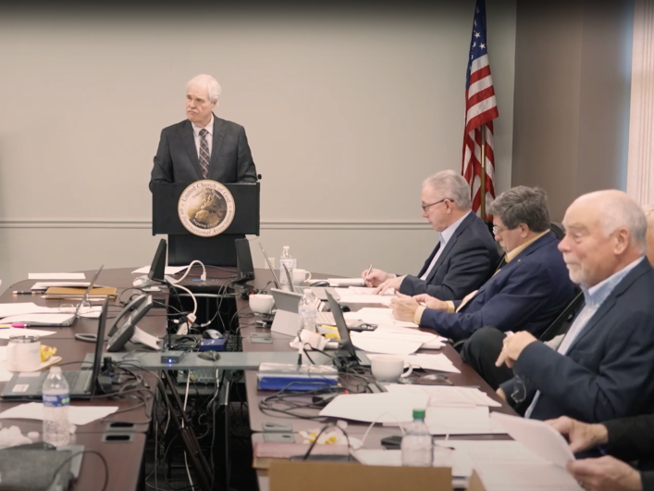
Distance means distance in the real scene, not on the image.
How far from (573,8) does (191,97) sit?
2.93 meters

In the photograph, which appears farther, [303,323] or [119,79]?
[119,79]

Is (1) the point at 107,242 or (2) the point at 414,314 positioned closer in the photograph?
(2) the point at 414,314

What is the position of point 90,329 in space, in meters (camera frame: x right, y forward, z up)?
(-0.87, 2.93, -0.31)

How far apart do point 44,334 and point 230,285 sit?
130 cm

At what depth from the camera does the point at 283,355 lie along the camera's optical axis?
2.48m

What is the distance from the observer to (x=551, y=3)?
20.7ft

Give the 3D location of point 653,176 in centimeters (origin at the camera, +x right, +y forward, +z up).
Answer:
(217, 529, 46)

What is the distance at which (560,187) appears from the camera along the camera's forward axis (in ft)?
20.0

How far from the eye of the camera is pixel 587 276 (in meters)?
2.15

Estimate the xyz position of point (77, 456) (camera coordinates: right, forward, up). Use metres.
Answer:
(-0.48, 1.54, -0.41)

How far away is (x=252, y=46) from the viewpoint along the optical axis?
6.92 m

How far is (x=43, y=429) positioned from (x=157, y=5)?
5.80 metres

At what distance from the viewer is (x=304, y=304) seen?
2.80m

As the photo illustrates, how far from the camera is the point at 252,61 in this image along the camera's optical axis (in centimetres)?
692

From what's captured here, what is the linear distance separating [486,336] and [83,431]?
5.06ft

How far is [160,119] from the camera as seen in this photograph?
6919 mm

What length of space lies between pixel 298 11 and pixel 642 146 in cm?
317

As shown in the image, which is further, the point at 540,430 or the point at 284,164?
the point at 284,164

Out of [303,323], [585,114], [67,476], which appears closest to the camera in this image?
[67,476]

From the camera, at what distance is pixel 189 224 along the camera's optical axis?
4.44 metres

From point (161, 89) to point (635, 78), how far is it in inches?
151

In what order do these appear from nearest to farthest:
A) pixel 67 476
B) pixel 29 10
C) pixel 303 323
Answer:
pixel 67 476 < pixel 303 323 < pixel 29 10
